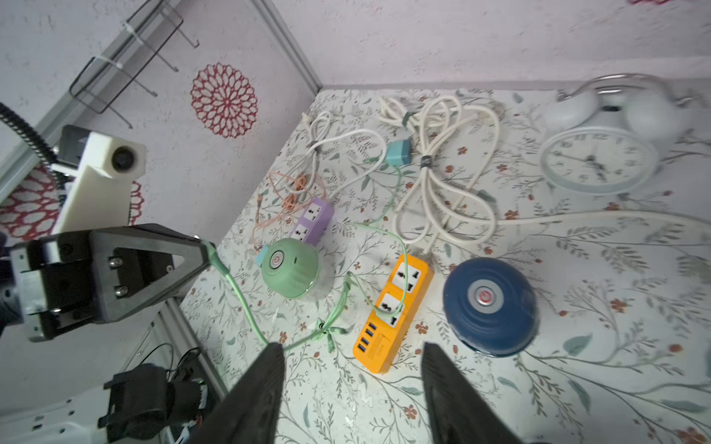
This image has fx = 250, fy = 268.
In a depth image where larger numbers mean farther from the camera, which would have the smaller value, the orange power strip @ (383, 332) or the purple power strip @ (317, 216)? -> The orange power strip
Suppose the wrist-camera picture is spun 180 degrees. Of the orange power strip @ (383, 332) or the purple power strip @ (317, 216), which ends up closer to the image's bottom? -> The purple power strip
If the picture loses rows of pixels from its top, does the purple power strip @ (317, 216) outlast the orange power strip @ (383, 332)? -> No
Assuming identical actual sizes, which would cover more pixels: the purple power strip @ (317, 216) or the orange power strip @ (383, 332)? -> The orange power strip
